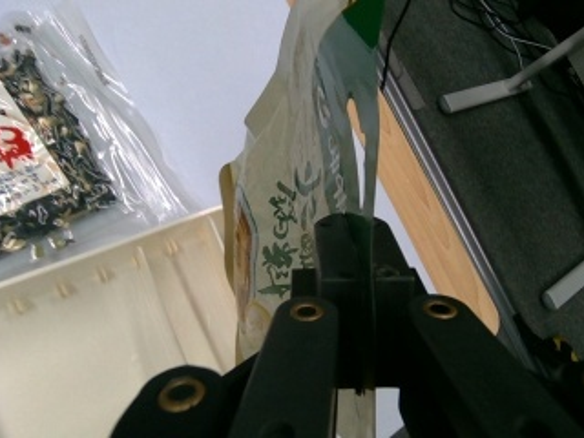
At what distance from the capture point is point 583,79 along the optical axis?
4.385 ft

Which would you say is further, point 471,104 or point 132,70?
point 471,104

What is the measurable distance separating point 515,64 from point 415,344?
6.453ft

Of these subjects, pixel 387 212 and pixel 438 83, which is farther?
pixel 438 83

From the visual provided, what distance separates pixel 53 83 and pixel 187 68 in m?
0.11

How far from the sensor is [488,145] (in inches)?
57.60

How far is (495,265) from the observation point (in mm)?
1328

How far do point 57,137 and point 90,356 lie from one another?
157 millimetres

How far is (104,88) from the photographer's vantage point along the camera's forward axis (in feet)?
1.07

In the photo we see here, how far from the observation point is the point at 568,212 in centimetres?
152.3

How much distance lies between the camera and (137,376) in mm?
282

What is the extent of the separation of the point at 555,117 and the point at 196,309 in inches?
74.13

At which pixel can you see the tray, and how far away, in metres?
(64, 336), 0.273 metres

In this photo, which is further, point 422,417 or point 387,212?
point 387,212

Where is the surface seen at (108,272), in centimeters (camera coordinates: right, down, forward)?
(-12.9, 3.8, 28.6)

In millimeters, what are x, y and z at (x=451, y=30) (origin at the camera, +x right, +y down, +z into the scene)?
(648, -765, 1565)

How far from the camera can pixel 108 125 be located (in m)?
0.31

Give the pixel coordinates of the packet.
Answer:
(292,210)

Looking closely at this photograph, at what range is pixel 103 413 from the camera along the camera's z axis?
0.27 metres
